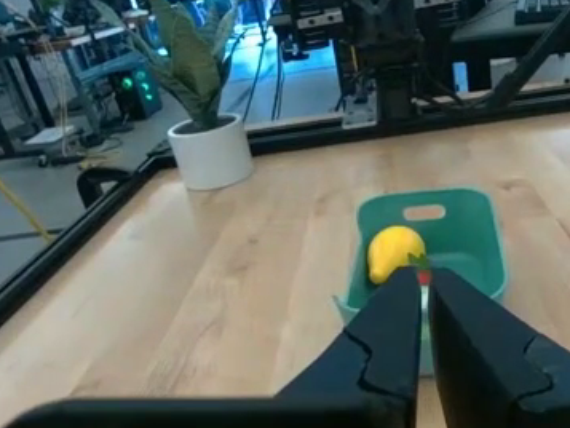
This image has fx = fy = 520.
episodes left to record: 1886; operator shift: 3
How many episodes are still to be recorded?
There are 1886 episodes left to record.

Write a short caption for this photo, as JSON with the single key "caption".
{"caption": "A robot gripper reaches towards a container on a wooden table, with a potted plant behind"}

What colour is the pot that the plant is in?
White

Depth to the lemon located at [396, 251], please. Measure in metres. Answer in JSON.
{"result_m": 0.379}

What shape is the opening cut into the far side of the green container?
It is a rounded, elongated oblong.

